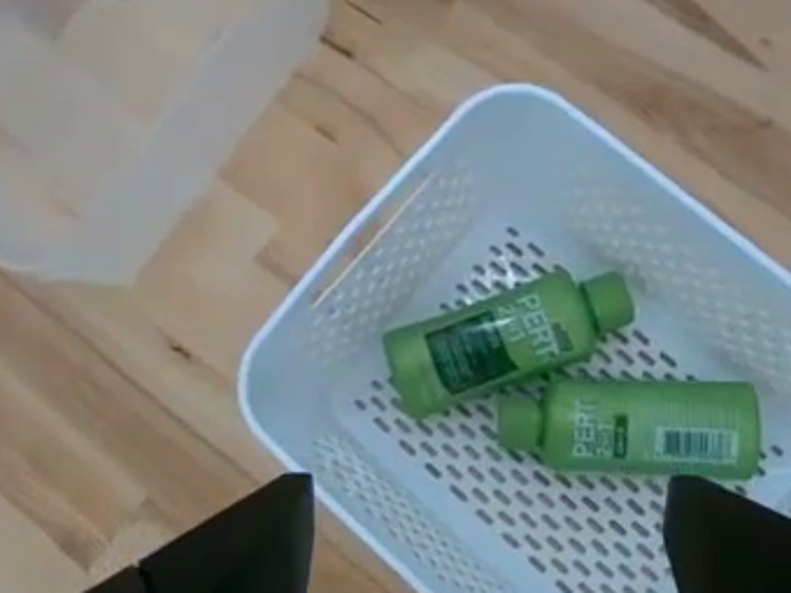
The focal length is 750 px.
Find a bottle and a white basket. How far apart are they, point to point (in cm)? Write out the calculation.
Bottle: pixel (529, 329), depth ~ 29.0 cm
White basket: pixel (524, 545), depth ~ 31.0 cm
Difference across the image ~ 8.8 cm
Depth difference = 31.0 - 29.0 = 2.0 cm
Distance = sqrt(difference across the image**2 + depth difference**2) = sqrt(8.8**2 + 2.0**2) = 9.0 cm
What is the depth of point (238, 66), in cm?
30.4
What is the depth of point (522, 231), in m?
0.322
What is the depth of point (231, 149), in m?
0.343
